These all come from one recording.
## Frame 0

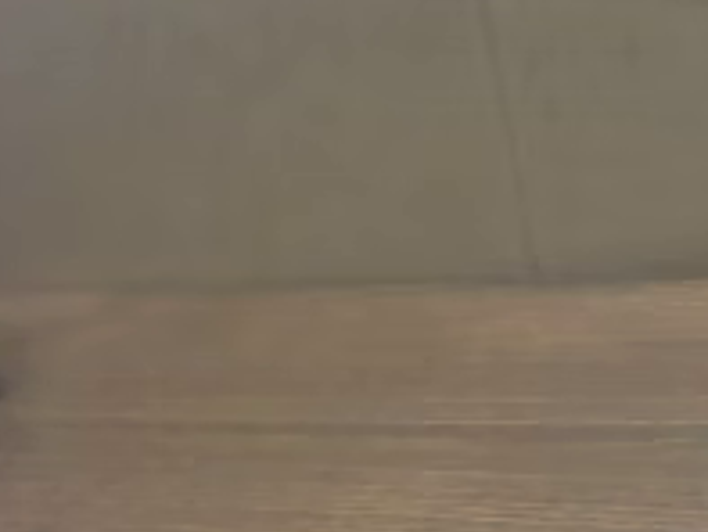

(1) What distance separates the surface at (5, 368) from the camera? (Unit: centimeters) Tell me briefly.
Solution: 72.5 cm from the camera.
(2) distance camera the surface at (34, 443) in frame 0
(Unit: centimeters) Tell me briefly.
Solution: Maybe 62.3 cm.
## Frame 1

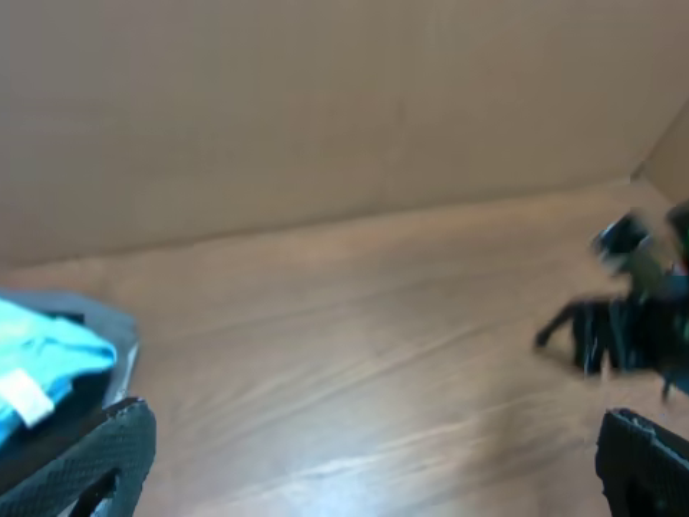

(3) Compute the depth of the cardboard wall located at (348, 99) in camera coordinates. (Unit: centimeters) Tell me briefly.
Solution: 63.8 cm or so.
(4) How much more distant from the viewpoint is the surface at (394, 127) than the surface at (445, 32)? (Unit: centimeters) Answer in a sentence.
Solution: I'd say 9.3 cm.
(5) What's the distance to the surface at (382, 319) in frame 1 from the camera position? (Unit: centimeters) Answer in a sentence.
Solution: That's 68.2 cm.
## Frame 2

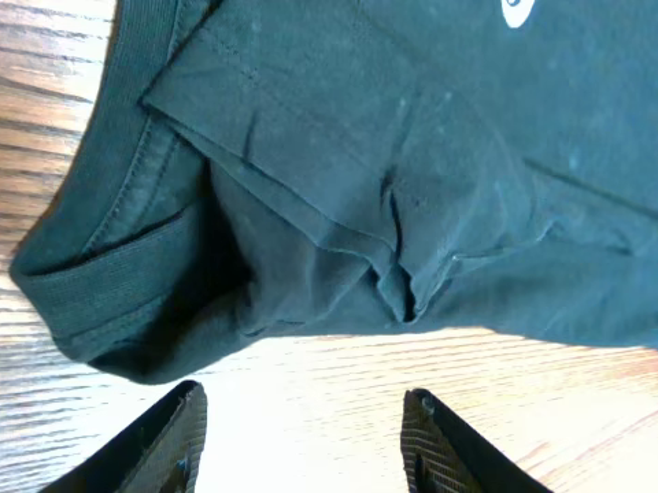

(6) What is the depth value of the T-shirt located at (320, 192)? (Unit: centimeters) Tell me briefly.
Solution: Maybe 15.5 cm.
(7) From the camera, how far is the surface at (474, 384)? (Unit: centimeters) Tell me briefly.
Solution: Somewhere near 22.5 cm.
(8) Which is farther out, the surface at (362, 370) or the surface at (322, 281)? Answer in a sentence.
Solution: The more distant is the surface at (362, 370).
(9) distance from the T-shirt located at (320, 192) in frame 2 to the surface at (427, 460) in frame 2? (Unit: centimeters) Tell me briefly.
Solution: 9.7 cm
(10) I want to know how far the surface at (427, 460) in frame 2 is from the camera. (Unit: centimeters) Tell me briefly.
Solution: About 7.9 cm from the camera.
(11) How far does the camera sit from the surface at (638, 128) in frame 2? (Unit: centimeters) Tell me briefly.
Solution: 24.5 cm or so.
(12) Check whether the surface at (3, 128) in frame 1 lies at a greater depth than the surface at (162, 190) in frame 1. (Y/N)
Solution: N
